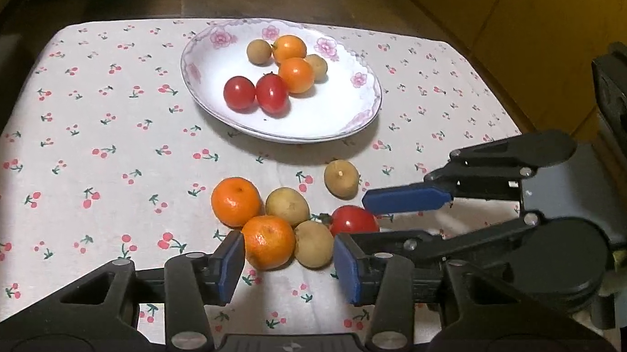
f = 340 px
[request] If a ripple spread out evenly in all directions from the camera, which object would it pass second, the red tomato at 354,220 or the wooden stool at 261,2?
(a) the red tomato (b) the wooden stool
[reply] b
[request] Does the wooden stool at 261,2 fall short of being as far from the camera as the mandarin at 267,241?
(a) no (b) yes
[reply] a
